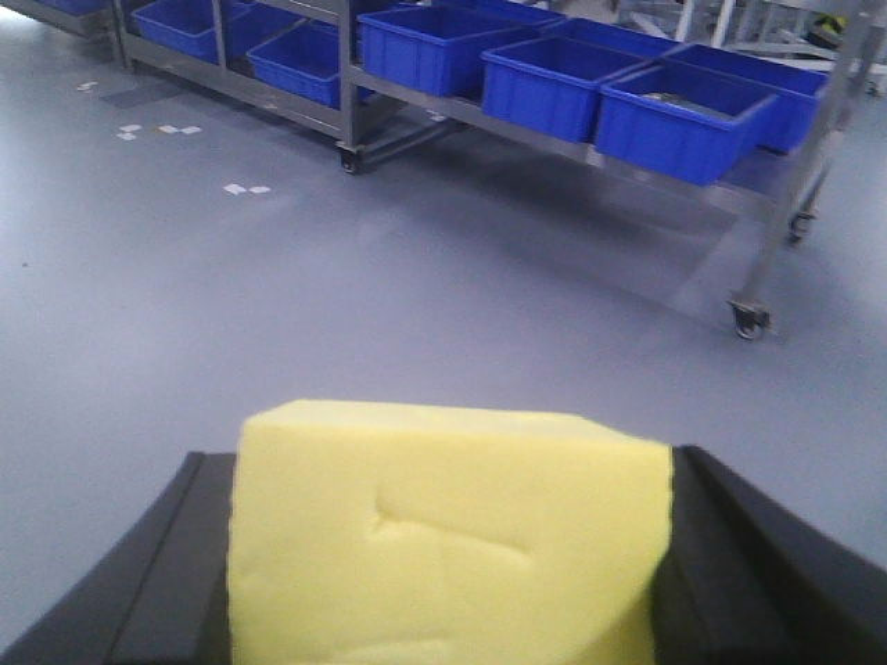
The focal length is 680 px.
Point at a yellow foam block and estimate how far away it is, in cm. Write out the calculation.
Position in the image: (405, 534)
Edges: (232, 533), (668, 533)
Size in the image = 668 - 232 = 436 px
Physical size ~ 5.8 cm
Depth = focal length * physical size / size in the image = 680 * 5.8 / 436 = 9.0 cm
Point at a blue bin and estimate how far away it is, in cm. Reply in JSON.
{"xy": [543, 82], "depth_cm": 180.9}
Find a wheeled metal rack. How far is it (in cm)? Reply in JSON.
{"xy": [771, 187], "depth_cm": 174.2}
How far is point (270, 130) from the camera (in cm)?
271.0
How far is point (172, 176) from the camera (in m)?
2.337
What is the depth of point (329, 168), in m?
2.486
